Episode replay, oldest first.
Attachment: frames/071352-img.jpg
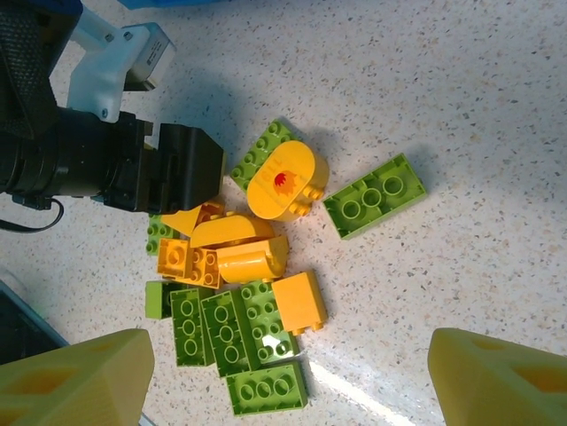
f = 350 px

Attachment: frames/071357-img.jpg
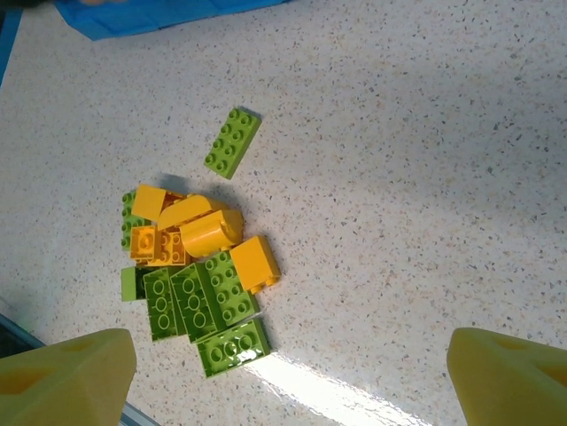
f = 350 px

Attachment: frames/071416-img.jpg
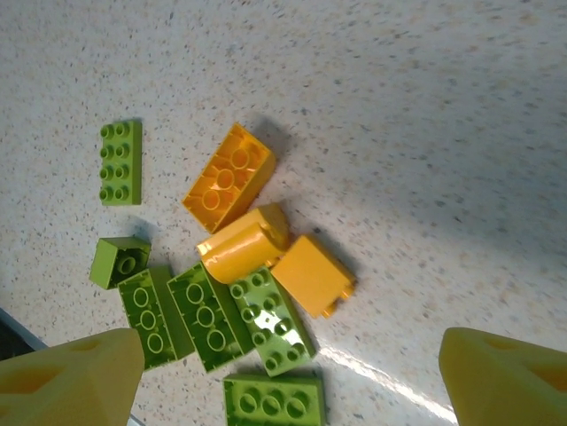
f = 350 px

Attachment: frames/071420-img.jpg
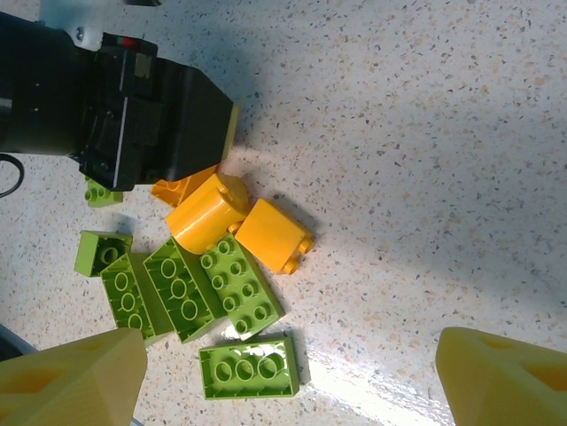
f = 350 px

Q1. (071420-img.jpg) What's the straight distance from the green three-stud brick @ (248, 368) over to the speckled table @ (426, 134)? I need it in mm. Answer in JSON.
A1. {"value_mm": 176}

